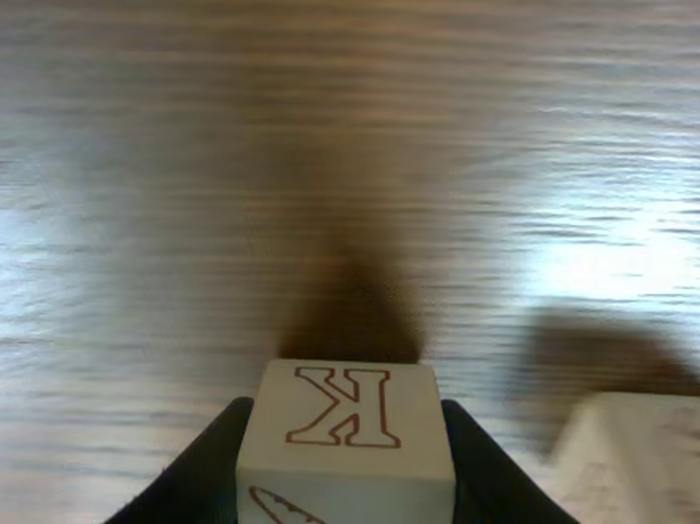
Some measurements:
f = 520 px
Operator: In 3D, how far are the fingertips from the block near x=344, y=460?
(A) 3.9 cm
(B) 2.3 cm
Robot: (B) 2.3 cm
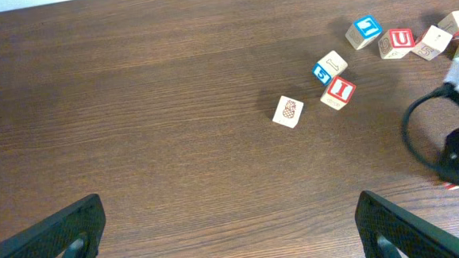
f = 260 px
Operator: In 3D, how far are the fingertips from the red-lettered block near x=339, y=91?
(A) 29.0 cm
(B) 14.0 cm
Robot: (A) 29.0 cm
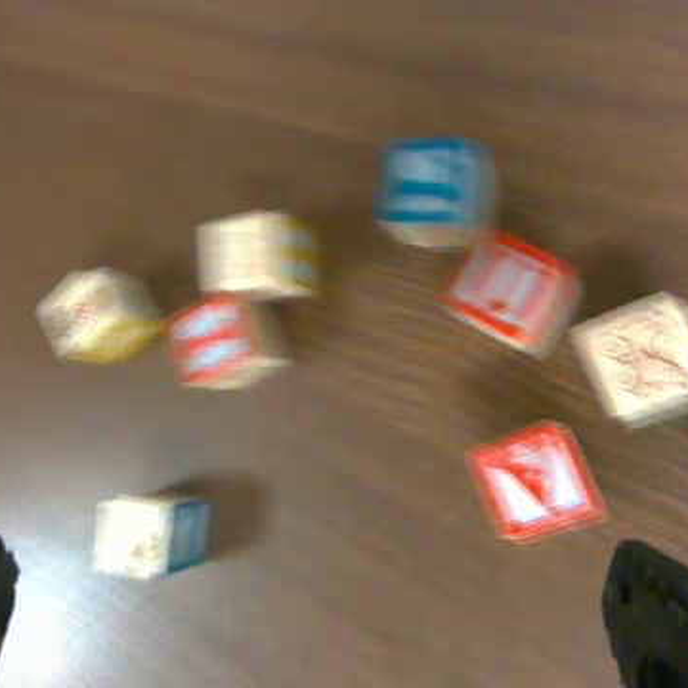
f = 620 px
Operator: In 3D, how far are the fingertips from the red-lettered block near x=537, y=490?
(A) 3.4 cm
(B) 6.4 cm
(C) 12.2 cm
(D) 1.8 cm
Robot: (C) 12.2 cm
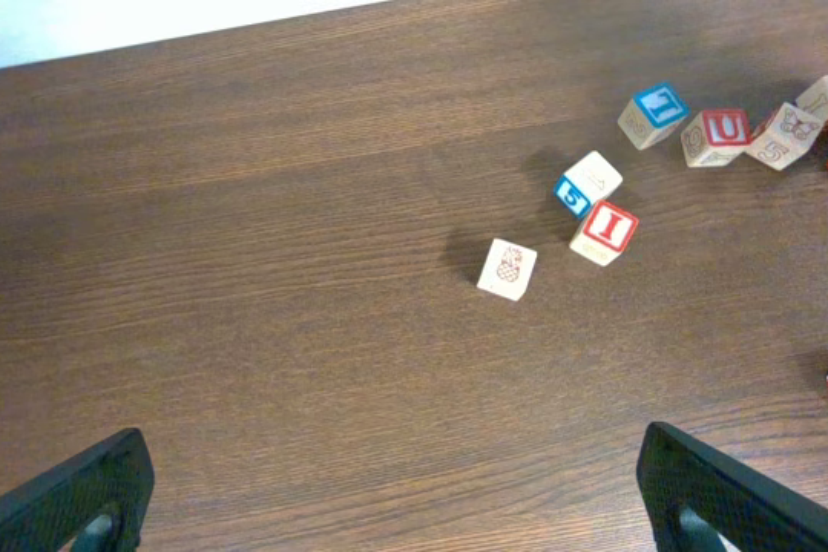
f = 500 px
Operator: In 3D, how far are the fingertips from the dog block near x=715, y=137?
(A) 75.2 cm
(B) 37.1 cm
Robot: (B) 37.1 cm
